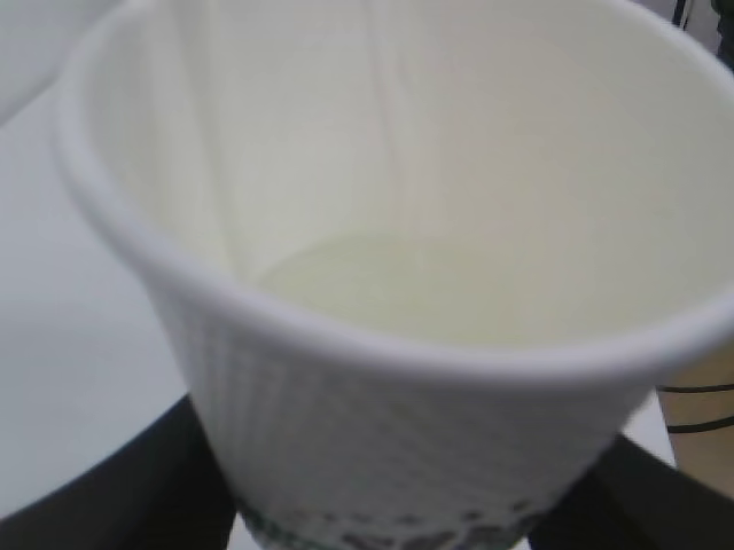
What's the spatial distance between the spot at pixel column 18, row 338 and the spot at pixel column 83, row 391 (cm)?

~7.0 centimeters

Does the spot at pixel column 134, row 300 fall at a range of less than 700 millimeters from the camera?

yes

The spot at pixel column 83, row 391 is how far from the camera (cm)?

~32.7 centimeters

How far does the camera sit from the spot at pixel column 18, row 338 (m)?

~0.360 meters

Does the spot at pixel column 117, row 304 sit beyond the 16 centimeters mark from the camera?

yes

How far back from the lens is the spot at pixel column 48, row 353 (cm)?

~35.0 centimeters

